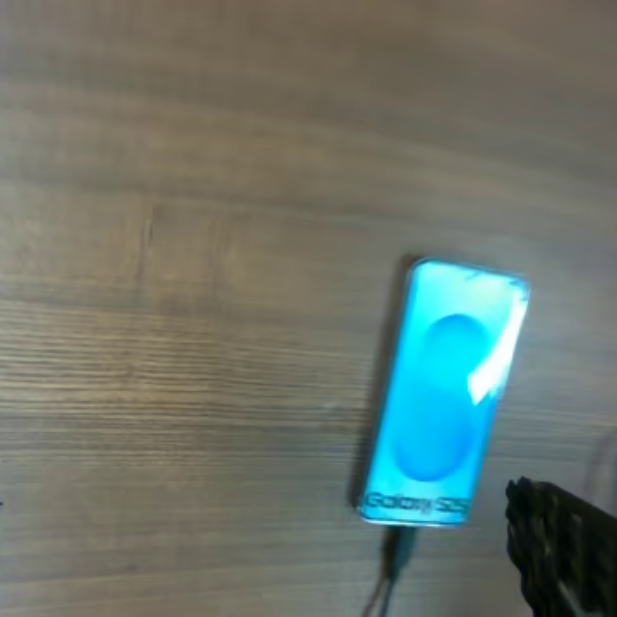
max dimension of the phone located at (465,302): 142 millimetres
